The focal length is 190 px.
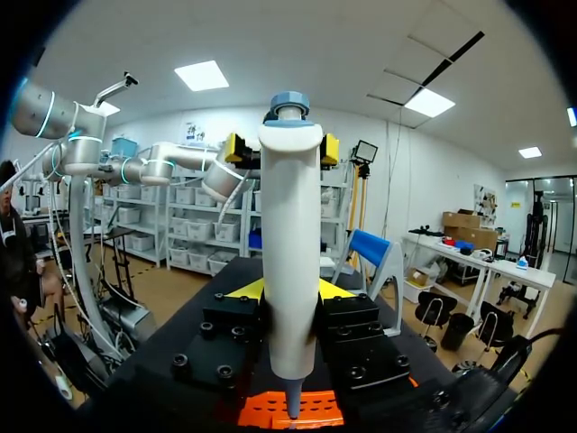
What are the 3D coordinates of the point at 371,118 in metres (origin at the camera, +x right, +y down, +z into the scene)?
(1.306, -1.515, 2.674)

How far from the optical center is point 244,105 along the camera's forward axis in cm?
268.6

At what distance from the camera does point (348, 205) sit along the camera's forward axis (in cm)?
214.6

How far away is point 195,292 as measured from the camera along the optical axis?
5.963 feet

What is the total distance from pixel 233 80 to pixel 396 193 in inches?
114.15

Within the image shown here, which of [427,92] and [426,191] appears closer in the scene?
[427,92]

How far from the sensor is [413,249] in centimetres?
263.3

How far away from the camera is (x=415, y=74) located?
1.367 meters

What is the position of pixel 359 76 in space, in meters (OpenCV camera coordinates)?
(0.775, -1.560, 1.704)

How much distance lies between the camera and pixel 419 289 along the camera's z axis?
5.818ft

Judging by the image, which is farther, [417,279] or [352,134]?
[352,134]

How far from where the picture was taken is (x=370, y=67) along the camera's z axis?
1.492 meters

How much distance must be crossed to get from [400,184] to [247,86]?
8.982 ft

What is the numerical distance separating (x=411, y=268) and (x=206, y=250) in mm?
2784

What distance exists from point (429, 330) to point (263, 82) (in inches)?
136.47

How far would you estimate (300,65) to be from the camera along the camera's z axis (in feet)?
5.465
